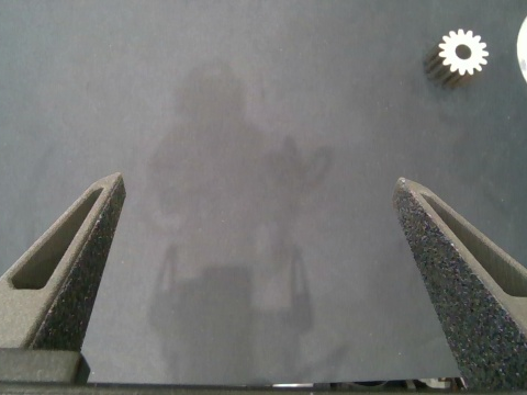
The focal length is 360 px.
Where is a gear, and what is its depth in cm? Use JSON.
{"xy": [455, 60], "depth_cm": 30.3}
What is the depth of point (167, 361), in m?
0.283
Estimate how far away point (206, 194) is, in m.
0.306
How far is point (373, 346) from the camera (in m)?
0.290
